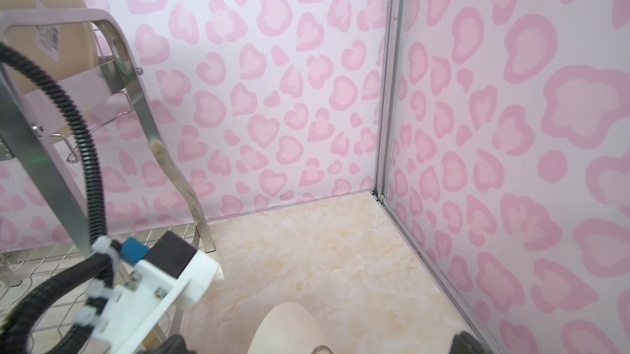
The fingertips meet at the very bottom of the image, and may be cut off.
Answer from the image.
Operator: Side offset from my fingertips to the dish rack @ (16, 127)? Roughly is fine. Tell me briefly.
Robot: Probably 195 mm left.
Operator: How much reach is still needed along the approach axis to get level with the dish rack @ (16, 127)? Roughly is fine. Tell me briefly.
Robot: 107 mm.
Operator: How far above or below the gripper's pointing line is the dish rack @ (16, 127) in the wrist camera image? Roughly is fine. Tell me briefly.
Robot: 50 mm up in the tool frame.
